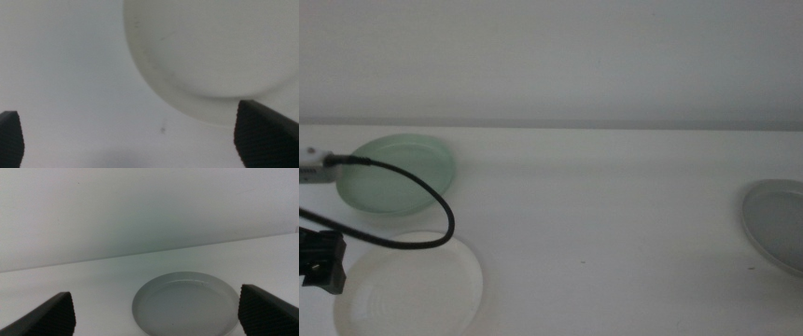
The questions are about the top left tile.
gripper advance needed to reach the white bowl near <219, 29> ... 11.3cm
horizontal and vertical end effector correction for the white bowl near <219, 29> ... right 7.9cm, up 1.2cm
